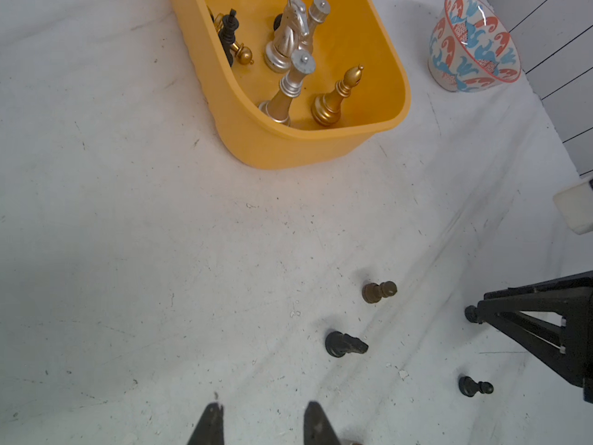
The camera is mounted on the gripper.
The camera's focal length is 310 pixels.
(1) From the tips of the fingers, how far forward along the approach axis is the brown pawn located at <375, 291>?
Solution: 14.2 centimeters
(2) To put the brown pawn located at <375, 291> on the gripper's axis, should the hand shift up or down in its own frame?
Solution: down
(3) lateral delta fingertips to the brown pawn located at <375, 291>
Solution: right: 9.5 centimeters
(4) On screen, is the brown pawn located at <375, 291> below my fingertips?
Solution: no
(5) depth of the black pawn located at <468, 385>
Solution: 26.5 centimeters
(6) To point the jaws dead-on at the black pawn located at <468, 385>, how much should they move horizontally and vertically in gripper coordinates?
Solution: right: 17.9 centimeters, down: 13.5 centimeters
